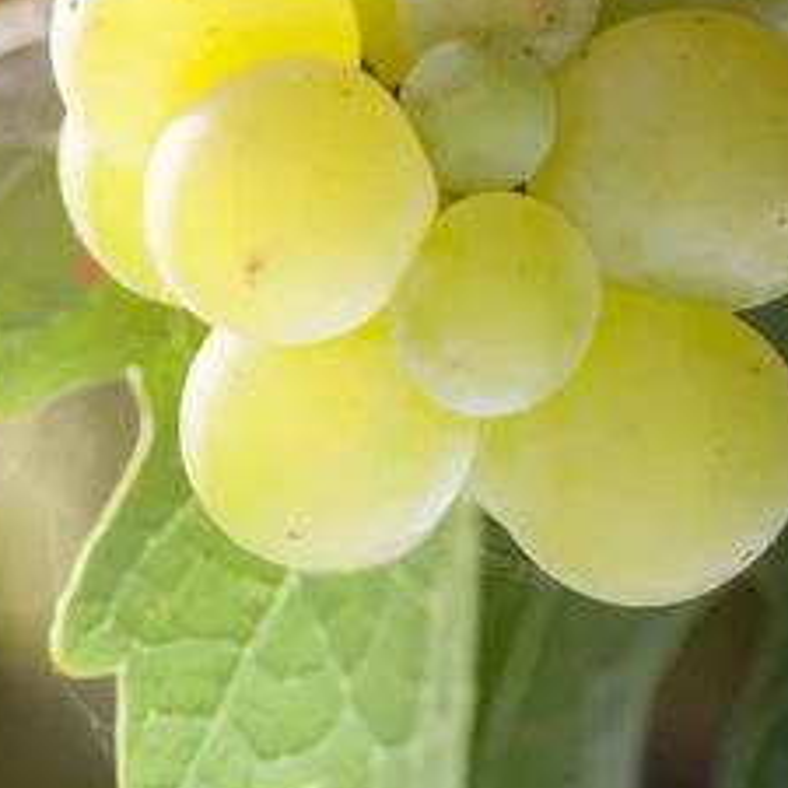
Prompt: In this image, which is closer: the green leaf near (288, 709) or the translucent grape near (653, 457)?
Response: the translucent grape

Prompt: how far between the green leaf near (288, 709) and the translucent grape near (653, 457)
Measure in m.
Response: ~0.059 meters

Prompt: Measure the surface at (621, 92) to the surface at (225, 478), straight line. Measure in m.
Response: ~0.028 meters

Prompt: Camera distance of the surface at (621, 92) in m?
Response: ~0.173 meters

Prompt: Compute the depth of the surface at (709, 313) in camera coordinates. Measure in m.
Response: ~0.176 meters

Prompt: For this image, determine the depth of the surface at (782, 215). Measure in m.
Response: ~0.171 meters

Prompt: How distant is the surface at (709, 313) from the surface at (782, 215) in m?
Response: ~0.007 meters

